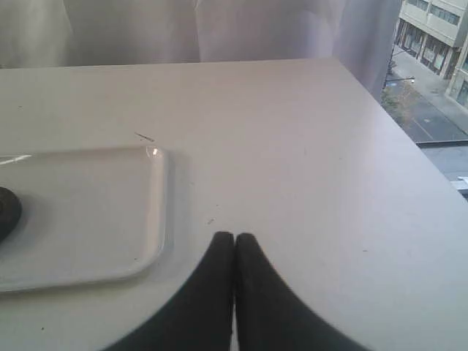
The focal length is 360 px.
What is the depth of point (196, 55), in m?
0.651
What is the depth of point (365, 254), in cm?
29.4
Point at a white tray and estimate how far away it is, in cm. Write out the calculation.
Location: (90, 227)
Edges: (18, 223), (164, 212)
Size in the image = √((164 − 18)² + (223 − 212)²) = 146 px
True size ≈ 13.4 cm
Distance from the camera = focal length × true size ÷ size in the image = 360 × 13.4 ÷ 146 = 33.0 cm
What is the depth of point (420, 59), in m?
2.062
